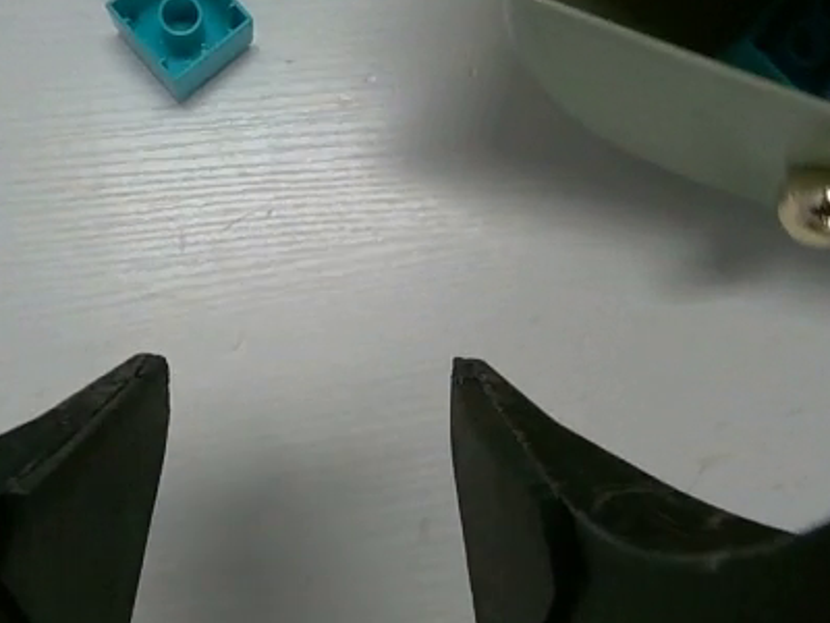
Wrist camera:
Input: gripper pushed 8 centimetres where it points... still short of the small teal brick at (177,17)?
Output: Yes
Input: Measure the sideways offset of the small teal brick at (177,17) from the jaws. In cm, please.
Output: About 4.4 centimetres to the left.
